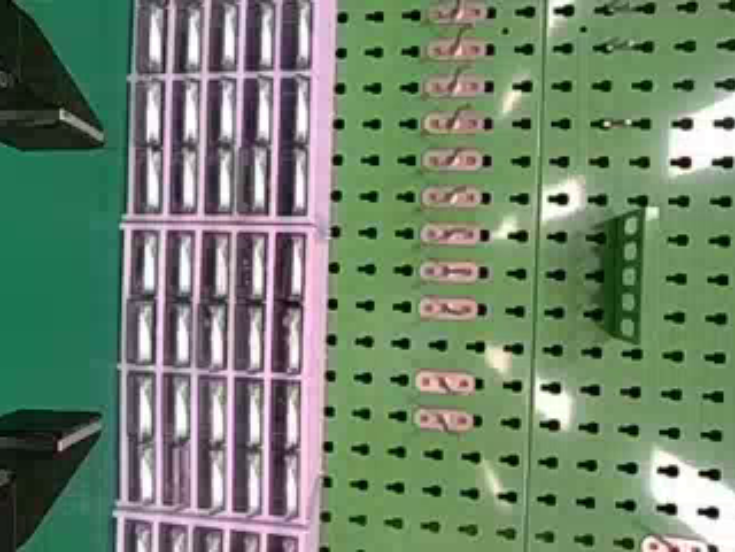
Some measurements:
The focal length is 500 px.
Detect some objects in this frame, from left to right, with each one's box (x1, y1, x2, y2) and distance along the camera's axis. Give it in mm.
1. pink plastic organizer rack: [115, 0, 335, 552], 549 mm
2. shiny metal part: [126, 301, 156, 366], 556 mm
3. shiny metal part: [126, 373, 156, 442], 560 mm
4. shiny metal part: [131, 230, 158, 297], 560 mm
5. shiny metal part: [133, 147, 163, 214], 560 mm
6. shiny metal part: [136, 80, 163, 147], 554 mm
7. shiny metal part: [136, 2, 168, 74], 550 mm
8. shiny metal part: [170, 304, 193, 368], 553 mm
9. shiny metal part: [170, 375, 191, 444], 556 mm
10. shiny metal part: [179, 2, 202, 74], 552 mm
11. shiny metal part: [294, 76, 310, 145], 535 mm

